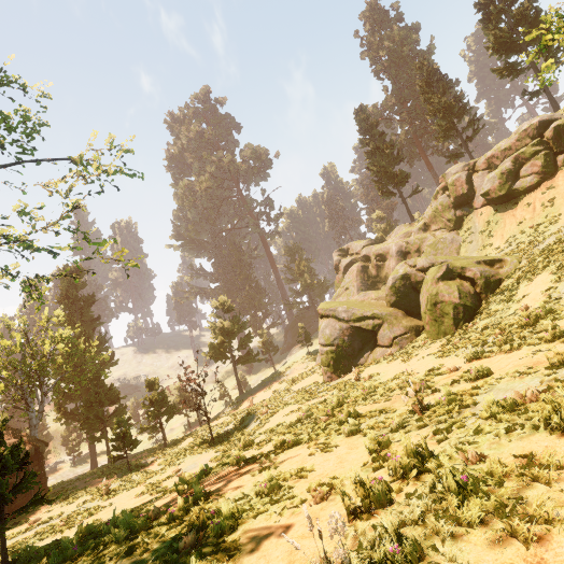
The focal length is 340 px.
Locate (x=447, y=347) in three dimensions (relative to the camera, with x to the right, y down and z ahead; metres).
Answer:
(7.45, 2.90, 15.20)

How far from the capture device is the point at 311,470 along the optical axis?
7.22m

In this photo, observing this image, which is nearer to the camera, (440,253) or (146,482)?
(146,482)

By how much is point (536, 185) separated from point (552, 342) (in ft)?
58.0

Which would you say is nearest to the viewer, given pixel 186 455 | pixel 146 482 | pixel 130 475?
pixel 146 482

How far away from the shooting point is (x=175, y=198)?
79691 millimetres

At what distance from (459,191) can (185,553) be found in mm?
29032

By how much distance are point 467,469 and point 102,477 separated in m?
28.0

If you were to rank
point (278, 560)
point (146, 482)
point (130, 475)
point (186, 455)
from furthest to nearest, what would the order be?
point (130, 475) → point (186, 455) → point (146, 482) → point (278, 560)

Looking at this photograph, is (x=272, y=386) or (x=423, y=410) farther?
(x=272, y=386)

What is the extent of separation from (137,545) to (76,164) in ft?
39.9

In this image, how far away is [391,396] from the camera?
1118 cm

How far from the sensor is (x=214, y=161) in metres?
71.9

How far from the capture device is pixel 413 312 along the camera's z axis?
848 inches

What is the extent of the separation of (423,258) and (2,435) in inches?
832

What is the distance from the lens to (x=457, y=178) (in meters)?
27.0

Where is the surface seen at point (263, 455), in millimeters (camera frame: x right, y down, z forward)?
(-518, 5041, 10215)

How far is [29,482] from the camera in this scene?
10013 millimetres

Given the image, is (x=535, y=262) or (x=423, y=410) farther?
(x=535, y=262)

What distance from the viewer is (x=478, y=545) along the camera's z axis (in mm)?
3192

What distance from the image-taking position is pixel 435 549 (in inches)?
132

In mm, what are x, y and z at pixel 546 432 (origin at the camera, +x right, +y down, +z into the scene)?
(3717, 2101, 4718)

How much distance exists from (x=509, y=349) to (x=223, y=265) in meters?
61.9
